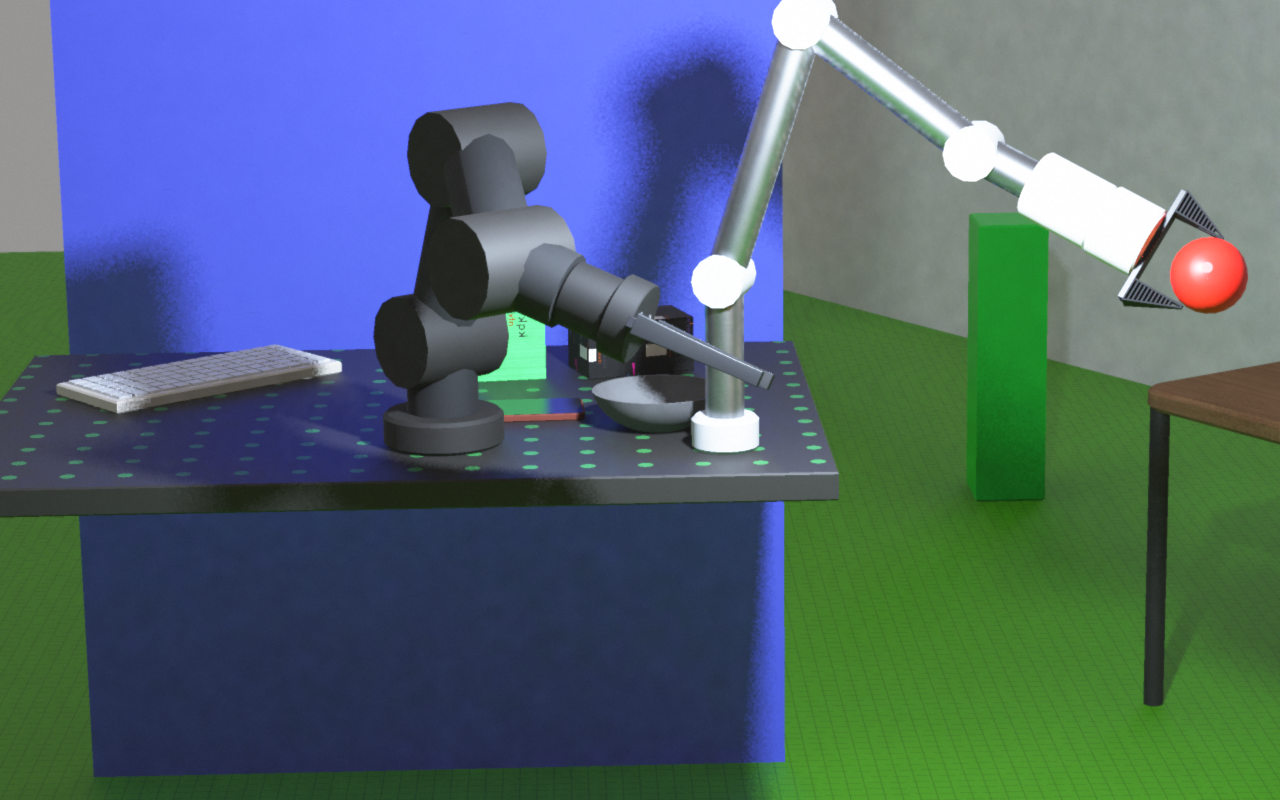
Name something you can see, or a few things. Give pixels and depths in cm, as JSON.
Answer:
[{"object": "bowl", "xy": [652, 401], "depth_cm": 343.2}]

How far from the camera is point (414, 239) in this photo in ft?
13.416

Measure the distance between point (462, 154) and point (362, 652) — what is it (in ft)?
4.108

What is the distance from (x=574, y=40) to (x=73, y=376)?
810 mm

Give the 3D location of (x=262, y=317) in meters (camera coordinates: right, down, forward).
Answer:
(-0.492, -0.107, 4.108)

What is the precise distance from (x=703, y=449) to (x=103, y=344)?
1.151 metres

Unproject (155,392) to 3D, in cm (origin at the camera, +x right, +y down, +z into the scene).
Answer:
(-53.9, -0.8, 350.9)

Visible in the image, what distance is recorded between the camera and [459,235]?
9.621 ft

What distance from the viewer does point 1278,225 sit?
6.067m

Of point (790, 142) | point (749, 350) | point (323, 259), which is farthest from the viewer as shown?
point (790, 142)

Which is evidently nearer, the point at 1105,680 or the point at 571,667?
the point at 571,667

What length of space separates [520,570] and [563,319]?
4.246 feet

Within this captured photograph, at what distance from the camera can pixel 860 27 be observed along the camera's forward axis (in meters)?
7.089

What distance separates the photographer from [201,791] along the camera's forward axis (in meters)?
4.184

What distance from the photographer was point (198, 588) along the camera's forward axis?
4.188m

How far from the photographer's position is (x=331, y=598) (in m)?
4.196

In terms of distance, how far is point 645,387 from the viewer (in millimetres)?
3438

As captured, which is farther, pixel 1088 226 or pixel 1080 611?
pixel 1080 611
